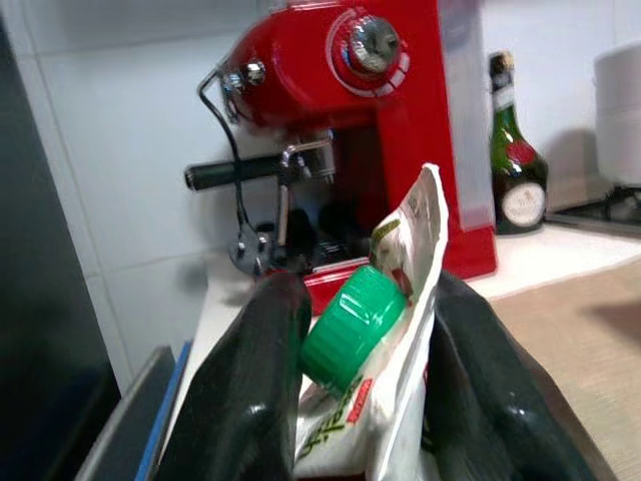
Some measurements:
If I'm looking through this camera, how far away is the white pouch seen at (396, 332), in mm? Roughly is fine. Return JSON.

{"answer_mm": 76}

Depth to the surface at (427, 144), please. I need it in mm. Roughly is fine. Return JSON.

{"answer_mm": 378}

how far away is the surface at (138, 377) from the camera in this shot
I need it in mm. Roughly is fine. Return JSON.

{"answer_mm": 499}

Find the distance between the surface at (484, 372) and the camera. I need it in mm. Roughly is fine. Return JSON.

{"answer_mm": 60}

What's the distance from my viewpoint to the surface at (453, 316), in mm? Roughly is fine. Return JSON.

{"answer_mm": 70}

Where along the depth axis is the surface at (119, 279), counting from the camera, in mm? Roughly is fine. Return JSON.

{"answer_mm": 530}

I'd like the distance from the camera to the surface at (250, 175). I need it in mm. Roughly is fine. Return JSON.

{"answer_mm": 436}

